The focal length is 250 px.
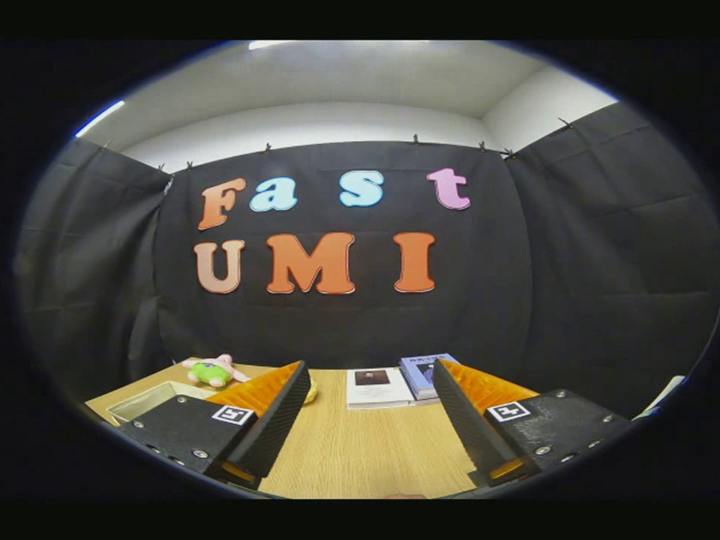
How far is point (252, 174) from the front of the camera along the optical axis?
41.20 inches

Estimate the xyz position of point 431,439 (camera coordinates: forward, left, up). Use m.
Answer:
(0.395, -0.151, -0.422)

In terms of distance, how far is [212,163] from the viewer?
1049 millimetres

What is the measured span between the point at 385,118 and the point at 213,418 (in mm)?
2020

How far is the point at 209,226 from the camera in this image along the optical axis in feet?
3.304

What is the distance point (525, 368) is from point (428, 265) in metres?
0.781

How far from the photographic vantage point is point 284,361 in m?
0.953

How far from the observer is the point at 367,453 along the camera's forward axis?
0.359 metres

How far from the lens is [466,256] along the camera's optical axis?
3.284ft

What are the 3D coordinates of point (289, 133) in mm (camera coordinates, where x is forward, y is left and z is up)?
(1418, 506, 1095)

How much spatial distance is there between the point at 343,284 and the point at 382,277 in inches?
6.33

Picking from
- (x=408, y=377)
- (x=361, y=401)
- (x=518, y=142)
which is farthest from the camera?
(x=518, y=142)

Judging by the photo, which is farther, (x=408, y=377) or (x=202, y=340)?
(x=202, y=340)

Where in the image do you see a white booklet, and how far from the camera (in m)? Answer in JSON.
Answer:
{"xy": [376, 387], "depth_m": 0.671}

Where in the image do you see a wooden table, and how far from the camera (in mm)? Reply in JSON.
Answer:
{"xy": [364, 450], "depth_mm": 372}

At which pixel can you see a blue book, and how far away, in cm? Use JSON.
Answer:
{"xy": [423, 374], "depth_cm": 63.4}

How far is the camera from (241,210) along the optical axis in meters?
1.020

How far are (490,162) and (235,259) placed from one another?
139.8 centimetres

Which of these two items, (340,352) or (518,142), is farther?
(518,142)

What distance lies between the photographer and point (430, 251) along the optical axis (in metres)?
1.006
